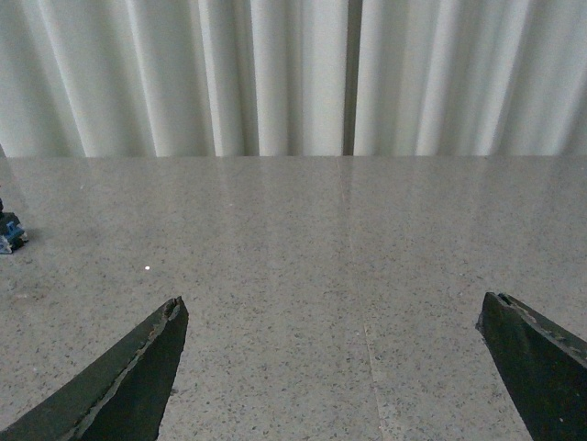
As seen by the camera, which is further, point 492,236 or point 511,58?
point 511,58

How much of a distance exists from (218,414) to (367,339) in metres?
0.129

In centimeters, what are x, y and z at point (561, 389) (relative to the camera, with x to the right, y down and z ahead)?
(5.5, 3.4, 7.5)

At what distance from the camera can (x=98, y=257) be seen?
1.327ft

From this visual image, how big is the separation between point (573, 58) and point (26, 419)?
0.828m

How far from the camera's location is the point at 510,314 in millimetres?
88

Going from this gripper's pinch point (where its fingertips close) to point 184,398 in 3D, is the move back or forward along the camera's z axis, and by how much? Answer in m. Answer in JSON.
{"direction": "forward", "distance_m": 0.157}

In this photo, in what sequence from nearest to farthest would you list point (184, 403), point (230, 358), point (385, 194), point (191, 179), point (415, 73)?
1. point (184, 403)
2. point (230, 358)
3. point (385, 194)
4. point (191, 179)
5. point (415, 73)

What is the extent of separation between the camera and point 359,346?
295 millimetres

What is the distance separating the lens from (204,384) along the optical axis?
10.50 inches

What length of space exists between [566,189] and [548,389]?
60.0 centimetres

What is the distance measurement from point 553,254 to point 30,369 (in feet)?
1.690

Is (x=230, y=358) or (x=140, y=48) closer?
(x=230, y=358)

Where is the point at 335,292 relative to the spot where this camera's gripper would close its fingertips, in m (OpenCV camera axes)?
(0.032, 0.043, 0.253)

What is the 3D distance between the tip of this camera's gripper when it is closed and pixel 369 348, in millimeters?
214

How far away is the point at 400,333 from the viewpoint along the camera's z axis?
307mm

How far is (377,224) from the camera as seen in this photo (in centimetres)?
46.5

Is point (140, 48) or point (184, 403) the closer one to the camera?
point (184, 403)

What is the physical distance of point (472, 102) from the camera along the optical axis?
67.5 centimetres

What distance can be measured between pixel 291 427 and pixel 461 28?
2.130ft

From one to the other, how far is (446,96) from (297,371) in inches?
22.56

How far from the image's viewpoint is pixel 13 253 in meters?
0.413

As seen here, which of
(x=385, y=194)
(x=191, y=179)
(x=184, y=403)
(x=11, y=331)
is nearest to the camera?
(x=184, y=403)

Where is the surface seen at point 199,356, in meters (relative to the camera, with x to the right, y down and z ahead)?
(-0.075, 0.104, 0.288)

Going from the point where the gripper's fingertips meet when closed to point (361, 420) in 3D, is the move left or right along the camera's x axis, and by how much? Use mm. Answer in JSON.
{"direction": "right", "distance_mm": 38}

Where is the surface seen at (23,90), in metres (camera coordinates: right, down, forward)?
(-0.487, -0.242, 0.651)

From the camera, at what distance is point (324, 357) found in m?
0.287
